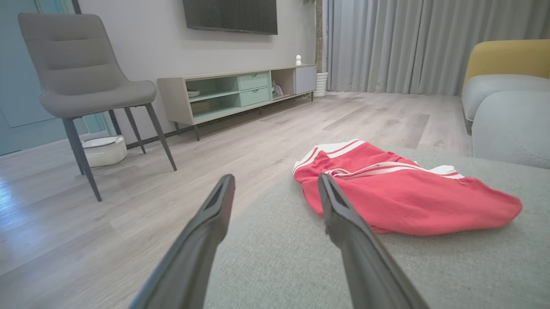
**How much further from the camera does the low TV cabinet at (x=236, y=92) appear to be than the surface at (x=141, y=209) in meters? Write absent for anything that's not in the picture.**
About 1.02 m

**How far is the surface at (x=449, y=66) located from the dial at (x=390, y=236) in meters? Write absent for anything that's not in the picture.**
absent

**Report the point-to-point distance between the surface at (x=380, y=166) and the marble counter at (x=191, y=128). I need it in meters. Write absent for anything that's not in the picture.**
absent

**Please tell me the depth of the garment at (x=399, y=189) as seen from the camera. I need it in meters. Write absent for anything that's not in the picture.**
About 0.24 m

